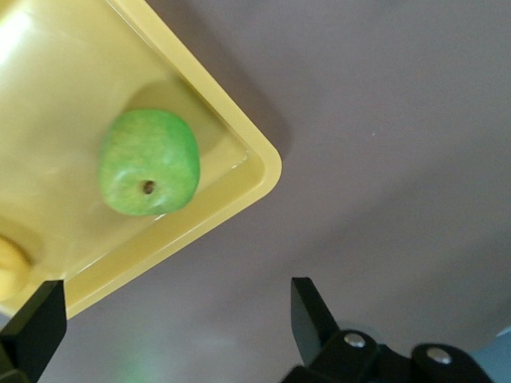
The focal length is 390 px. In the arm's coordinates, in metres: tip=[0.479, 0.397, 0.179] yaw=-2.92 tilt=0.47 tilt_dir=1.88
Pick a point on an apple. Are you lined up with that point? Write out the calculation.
Apple: at (149, 154)
Where the gripper would land: (177, 99)
Gap right in the image ≈ -0.020 m
Gap up in the image ≈ -0.011 m
Image right, in the arm's axes = (cos(yaw), sin(yaw)) = (cos(-2.92), sin(-2.92)) = (-0.976, -0.220)
Image up, in the arm's axes = (-sin(yaw), cos(yaw)) = (0.220, -0.976)
Move = gap right × image right + gap up × image up = -0.020 × (-0.976, -0.220) + (-0.011) × (0.220, -0.976) = (0.017, 0.015) m
Goal = tip + move = (0.479, 0.397) + (0.017, 0.015) = (0.496, 0.412) m
Length of the move = √(0.017² + 0.015²) = 0.023 m
Lined up (within 0.02 m)? 0.023 ≥ 0.02, so no
